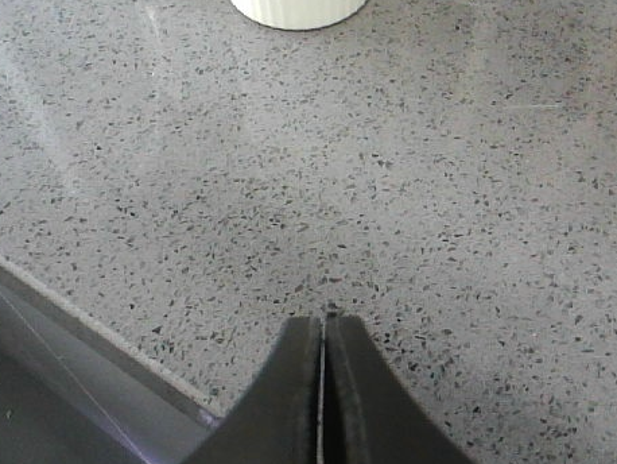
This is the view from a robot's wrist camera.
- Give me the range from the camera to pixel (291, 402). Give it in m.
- 0.085 meters.
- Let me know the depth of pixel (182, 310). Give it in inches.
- 9.4 inches.
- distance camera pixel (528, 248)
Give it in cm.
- 24.7 centimeters.
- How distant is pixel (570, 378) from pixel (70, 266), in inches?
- 7.1 inches.
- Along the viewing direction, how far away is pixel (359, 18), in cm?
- 32.3 centimeters.
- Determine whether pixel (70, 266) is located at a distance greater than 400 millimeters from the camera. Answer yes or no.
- No.
